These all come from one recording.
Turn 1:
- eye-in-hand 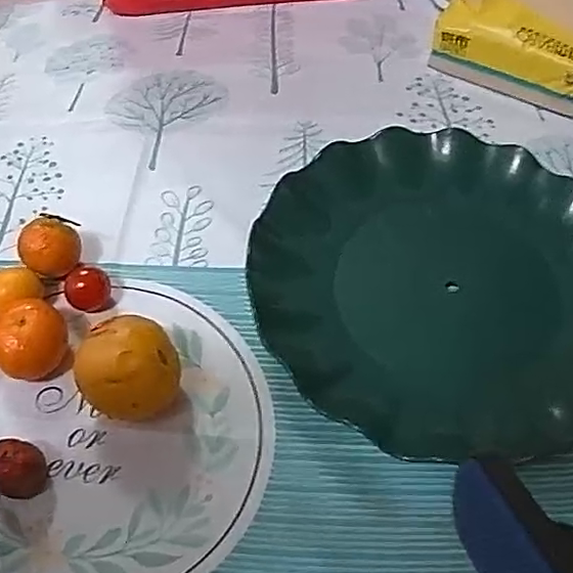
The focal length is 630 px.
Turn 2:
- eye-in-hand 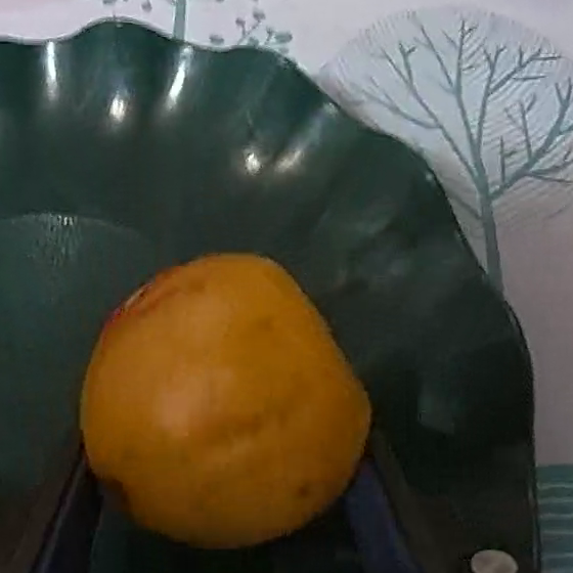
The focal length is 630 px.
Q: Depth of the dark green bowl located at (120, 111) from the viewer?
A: 16.3 cm
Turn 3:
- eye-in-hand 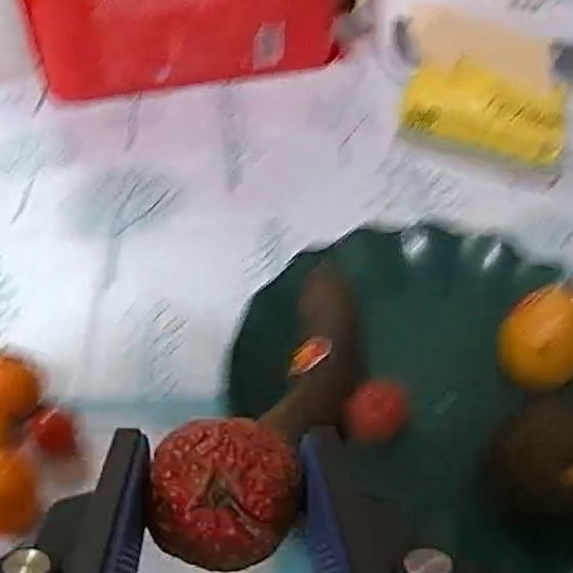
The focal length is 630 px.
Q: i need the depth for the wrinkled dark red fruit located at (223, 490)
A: 10.4 cm
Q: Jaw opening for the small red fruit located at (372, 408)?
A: 3.4 cm
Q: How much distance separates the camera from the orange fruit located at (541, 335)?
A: 29.7 cm
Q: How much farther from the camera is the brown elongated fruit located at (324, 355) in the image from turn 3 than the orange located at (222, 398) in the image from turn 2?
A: 22.3 cm
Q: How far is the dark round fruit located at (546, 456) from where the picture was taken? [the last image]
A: 23.5 cm
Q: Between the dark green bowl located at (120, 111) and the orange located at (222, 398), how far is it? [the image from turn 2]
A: 10.2 cm
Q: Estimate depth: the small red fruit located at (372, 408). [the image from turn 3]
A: 29.6 cm
